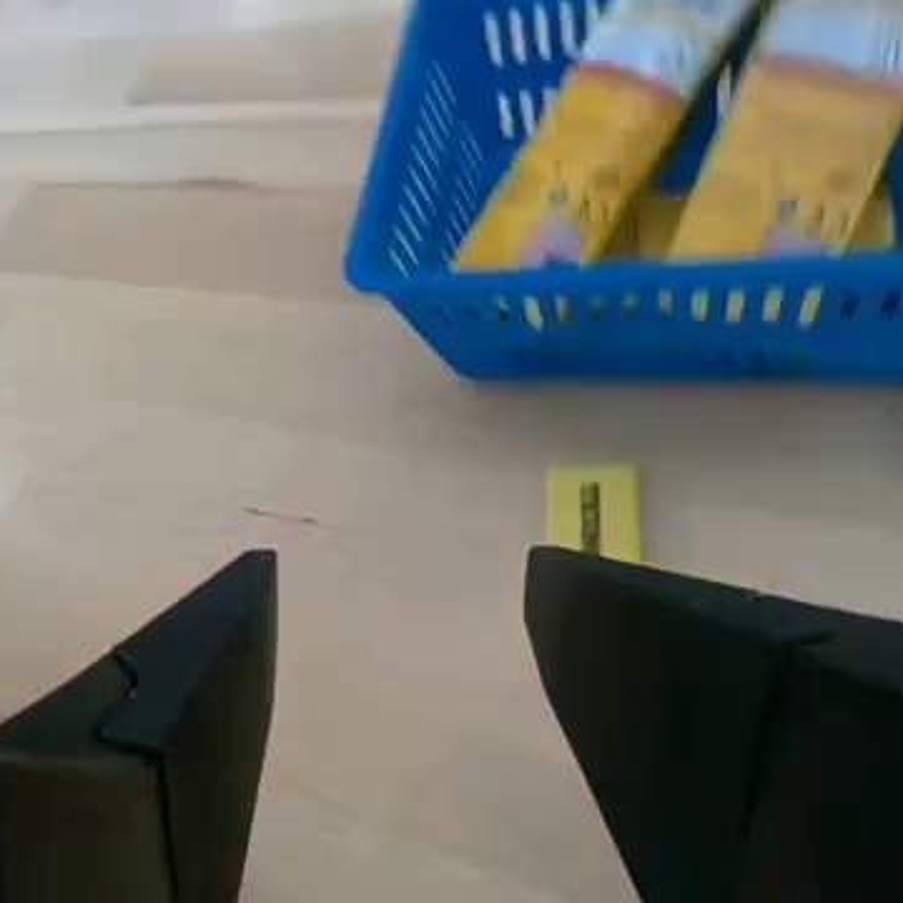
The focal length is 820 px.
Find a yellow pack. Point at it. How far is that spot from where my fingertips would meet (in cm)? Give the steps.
Where the fingertips would meet: pixel (415, 587), depth ≈ 10.9 cm
Yellow pack: pixel (844, 61), depth ≈ 19.0 cm
Forward = object depth − fingertip depth = 19.0 − 10.9 = 8.1 cm
Right of the fingertips ≈ 10.9 cm
Down from the fingertips ≈ -11.0 cm
Distance = √(forward² + right² + down²) = √(8.1² + 10.9² + (-11.0)²) = 17.5 cm
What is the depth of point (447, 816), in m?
0.183
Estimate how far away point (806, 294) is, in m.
0.165
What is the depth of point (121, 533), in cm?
25.1
